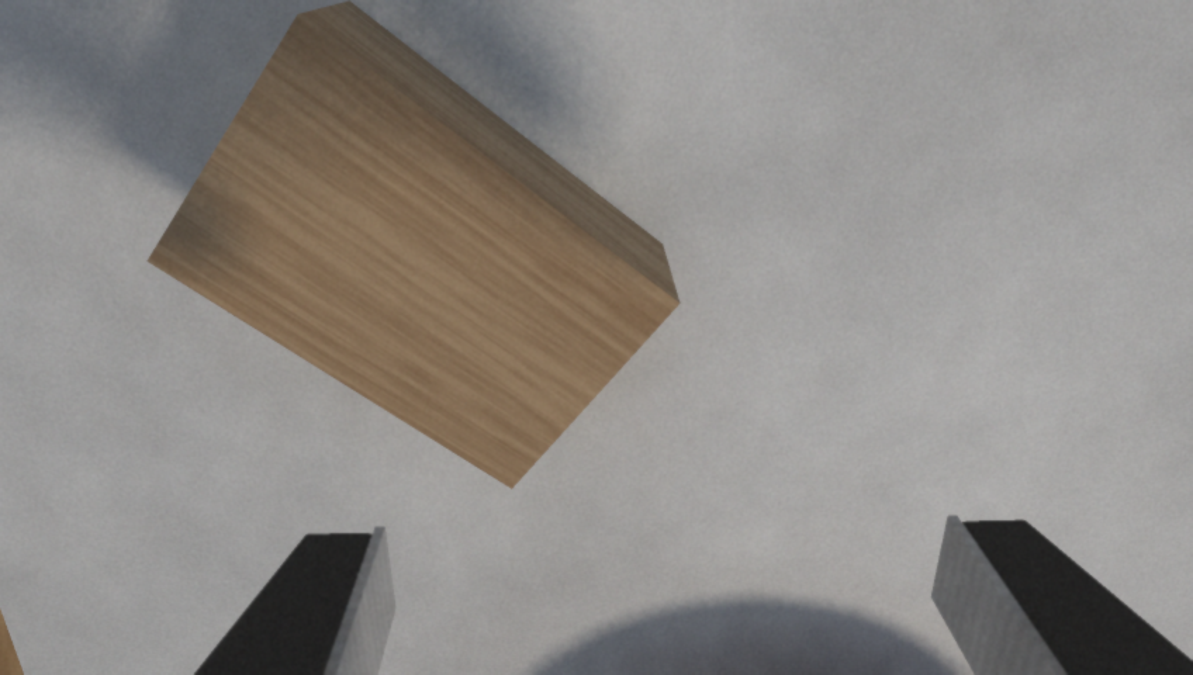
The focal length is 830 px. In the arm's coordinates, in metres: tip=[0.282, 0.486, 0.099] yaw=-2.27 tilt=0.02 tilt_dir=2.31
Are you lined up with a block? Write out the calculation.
Block: pixel (417, 246)
Where the gripper would land: (626, 288)
Gap right in the picture ~ -0.037 m
Gap up in the picture ~ 0.021 m
Picture right, in the arm's axes = (cos(yaw), sin(yaw)) = (cos(-2.27), sin(-2.27)) = (-0.644, -0.765)
Picture up, in the arm's axes = (-sin(yaw), cos(yaw)) = (0.765, -0.644)
Move = gap right * picture right + gap up * picture up = -0.037 * (-0.644, -0.765) + 0.021 * (0.765, -0.644) = (0.040, 0.015) m
Goal = tip + move = (0.282, 0.486) + (0.040, 0.015) = (0.322, 0.501) m
Distance to move = sqrt(0.040**2 + 0.015**2) = 0.043 m
Lined up (within 0.02 m)? 0.043 >= 0.02, so no
